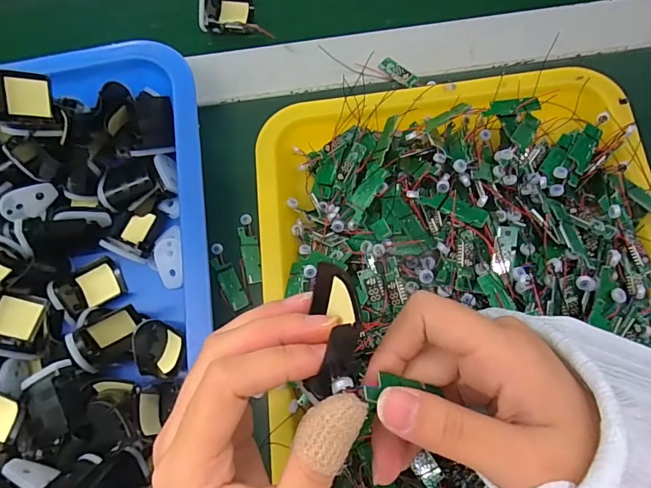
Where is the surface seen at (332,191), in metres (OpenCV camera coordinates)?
(0.006, -0.038, 0.306)

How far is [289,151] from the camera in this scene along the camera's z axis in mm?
321

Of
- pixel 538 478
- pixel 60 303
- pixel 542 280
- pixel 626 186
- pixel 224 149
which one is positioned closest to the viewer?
pixel 538 478

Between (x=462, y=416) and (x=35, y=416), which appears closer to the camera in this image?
(x=462, y=416)

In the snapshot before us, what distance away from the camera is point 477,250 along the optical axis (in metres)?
0.249

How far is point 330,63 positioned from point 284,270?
18.0 centimetres

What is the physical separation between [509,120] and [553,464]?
0.233 meters

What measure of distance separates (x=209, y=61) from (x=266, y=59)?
0.168 ft

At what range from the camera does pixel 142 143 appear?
31.6cm

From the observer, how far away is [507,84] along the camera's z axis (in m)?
0.297

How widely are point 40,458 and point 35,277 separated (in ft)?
0.393

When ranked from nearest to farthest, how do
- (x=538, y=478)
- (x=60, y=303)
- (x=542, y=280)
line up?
(x=538, y=478), (x=542, y=280), (x=60, y=303)

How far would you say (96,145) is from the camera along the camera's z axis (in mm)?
328

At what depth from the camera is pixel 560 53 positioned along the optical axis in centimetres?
32.8

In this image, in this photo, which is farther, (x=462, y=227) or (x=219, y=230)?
(x=219, y=230)

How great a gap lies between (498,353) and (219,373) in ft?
0.309

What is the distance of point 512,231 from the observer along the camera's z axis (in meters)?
0.239

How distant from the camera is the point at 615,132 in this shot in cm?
27.6

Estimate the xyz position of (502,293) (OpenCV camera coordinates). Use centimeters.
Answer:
(9.9, 2.8, 23.3)

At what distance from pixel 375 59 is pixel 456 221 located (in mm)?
173

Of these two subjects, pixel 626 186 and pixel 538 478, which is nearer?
pixel 538 478

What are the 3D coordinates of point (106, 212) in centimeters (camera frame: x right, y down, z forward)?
(-16.0, -2.3, 32.3)

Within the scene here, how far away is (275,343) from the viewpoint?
0.513ft
